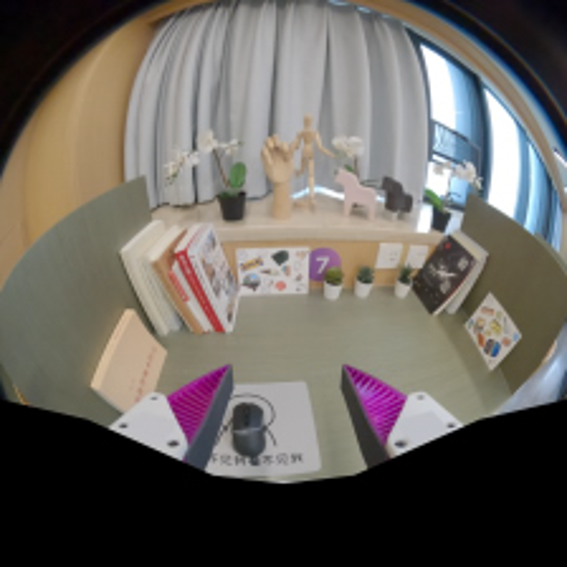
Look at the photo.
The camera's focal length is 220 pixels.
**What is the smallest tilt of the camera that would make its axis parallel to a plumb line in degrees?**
54

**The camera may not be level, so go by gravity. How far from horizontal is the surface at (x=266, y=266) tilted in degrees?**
80

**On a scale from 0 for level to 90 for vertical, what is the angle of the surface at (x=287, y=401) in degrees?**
1

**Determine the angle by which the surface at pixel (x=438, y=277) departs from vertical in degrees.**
27

